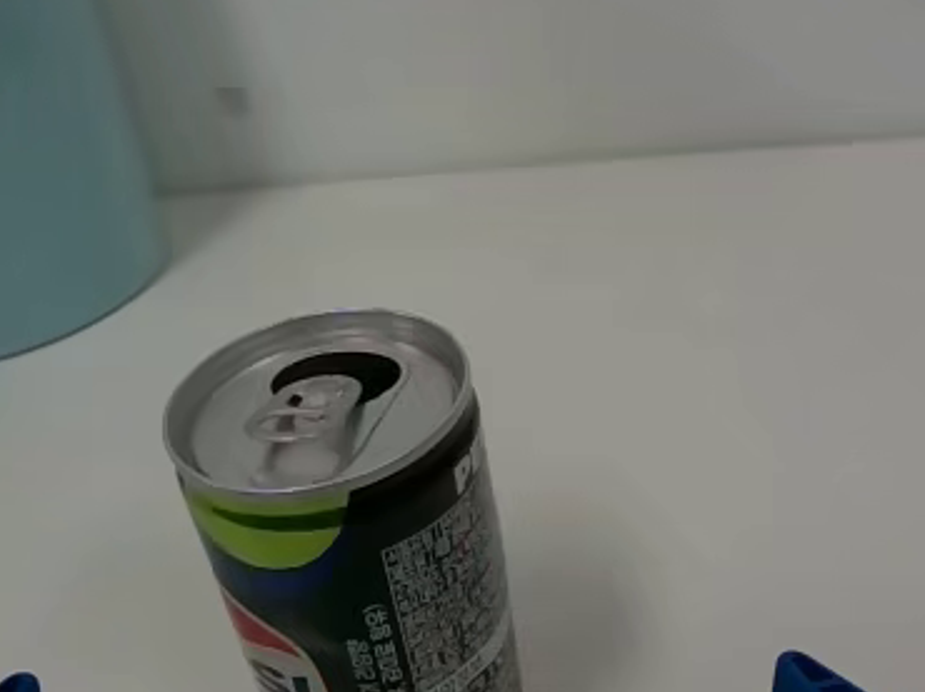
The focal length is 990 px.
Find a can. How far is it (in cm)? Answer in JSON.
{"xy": [361, 583], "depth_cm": 15.7}
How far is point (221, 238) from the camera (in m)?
0.484
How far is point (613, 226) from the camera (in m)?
0.424
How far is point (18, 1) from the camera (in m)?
0.368
